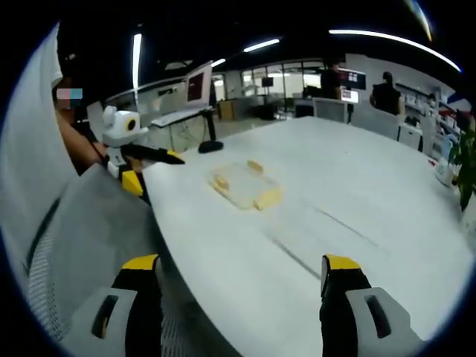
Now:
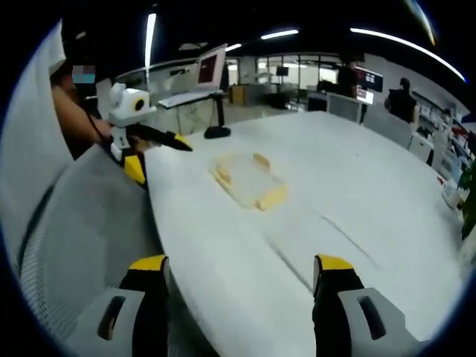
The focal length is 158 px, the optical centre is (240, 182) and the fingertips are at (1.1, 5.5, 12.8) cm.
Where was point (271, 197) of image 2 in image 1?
[267, 198]
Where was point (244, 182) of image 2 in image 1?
[241, 187]
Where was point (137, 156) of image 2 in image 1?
[134, 171]
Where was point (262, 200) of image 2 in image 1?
[258, 201]
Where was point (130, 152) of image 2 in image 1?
[127, 168]
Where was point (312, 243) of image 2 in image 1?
[313, 234]
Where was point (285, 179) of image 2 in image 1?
[279, 181]
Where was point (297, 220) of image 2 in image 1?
[295, 215]
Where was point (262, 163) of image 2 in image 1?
[255, 168]
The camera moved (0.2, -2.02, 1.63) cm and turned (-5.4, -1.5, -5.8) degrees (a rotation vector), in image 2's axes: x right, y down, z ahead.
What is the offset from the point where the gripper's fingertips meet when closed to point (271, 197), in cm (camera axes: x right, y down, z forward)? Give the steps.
In image 1: (267, 198)
Lens distortion: small
Without the rotation = (267, 198) rotated by (5.4, 1.5, 5.8) degrees = (270, 186)
Parallax in y = 186 - 197 = -11 px
Pixels from centre = 186 - 182 = 4 px
Depth = (focal length × move down - pixels from centre × move ahead) / parallax = (158 × (-2.02) - 4 × 1.63) / (-11) = (-319.16 - 6.52) / (-11) = -325.68 / (-11) = 29.6 cm
Right of the camera = (x - centre x) × depth / focal length = (271 - 240) × 29.6 / 158 = 5.8 cm
Down from the camera = (y - centre y) × depth / focal length = (197 - 182) × 29.6 / 158 = 2.8 cm
Offset = (right, down, depth) - fingertips = (5.8, 2.8, 29.6) - (1.1, 5.5, 12.8) = (4.7, -2.7, 16.8) cm
Between the fingers? no
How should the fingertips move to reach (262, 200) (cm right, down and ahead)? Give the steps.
In image 1: (258, 201)
Lens distortion: small
Without the rotation = (258, 201) rotated by (5.4, 1.5, 5.8) degrees = (261, 188)
Parallax in y = 188 - 200 = -12 px
Pixels from centre = 188 - 182 = 6 px
Depth = (focal length × move down - pixels from centre × move ahead) / parallax = (158 × (-2.02) - 6 × 1.63) / (-12) = (-319.16 - 9.78) / (-12) = -328.94 / (-12) = 27.4 cm
Right of the camera = (x - centre x) × depth / focal length = (262 - 240) × 27.4 / 158 = 3.8 cm
Down from the camera = (y - centre y) × depth / focal length = (200 - 182) × 27.4 / 158 = 3.1 cm
Offset = (right, down, depth) - fingertips = (3.8, 3.1, 27.4) - (1.1, 5.5, 12.8) = (2.7, -2.4, 14.6) cm
Between the fingers? no
